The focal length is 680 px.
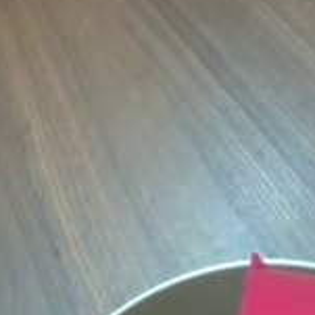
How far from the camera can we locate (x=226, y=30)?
1.611 feet

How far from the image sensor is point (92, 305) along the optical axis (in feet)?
1.228

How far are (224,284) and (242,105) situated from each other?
0.207 m

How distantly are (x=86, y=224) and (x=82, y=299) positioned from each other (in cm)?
5.1

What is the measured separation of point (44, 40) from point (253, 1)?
163mm

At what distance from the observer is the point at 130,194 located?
41.7 centimetres

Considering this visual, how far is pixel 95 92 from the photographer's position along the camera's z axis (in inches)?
19.14

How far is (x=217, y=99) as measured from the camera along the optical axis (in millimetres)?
450

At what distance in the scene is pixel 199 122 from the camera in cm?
44.2

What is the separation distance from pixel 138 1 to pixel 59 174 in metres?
0.172

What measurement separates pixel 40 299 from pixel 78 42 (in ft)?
0.713

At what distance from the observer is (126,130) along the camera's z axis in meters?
0.454

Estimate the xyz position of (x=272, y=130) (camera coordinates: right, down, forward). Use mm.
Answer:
(73, -17, 420)

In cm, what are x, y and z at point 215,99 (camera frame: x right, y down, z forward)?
(4.0, -3.8, 45.1)

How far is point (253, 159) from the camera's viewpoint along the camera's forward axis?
1.344 ft

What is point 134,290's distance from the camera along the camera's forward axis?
373mm

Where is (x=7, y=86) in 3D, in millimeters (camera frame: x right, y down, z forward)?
(-109, -52, 514)
